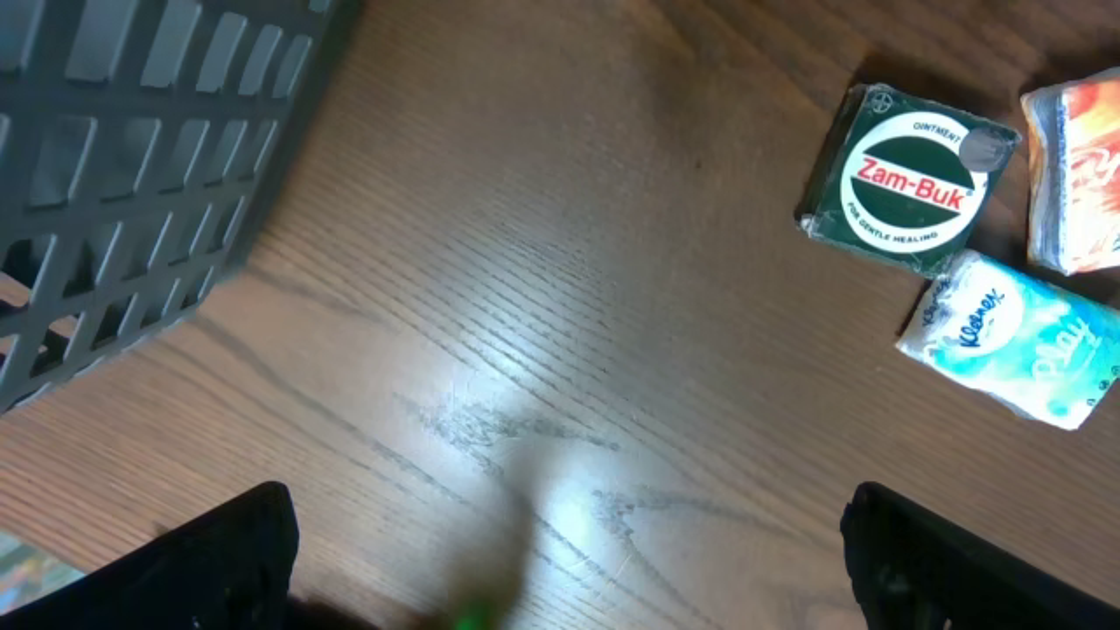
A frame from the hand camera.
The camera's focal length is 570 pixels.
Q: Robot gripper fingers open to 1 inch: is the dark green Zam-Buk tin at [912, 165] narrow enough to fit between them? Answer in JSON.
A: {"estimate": false}
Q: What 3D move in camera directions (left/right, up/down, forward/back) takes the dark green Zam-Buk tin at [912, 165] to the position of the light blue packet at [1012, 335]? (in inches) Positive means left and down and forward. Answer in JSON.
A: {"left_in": -1.8, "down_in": 2.7, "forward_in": 0.2}
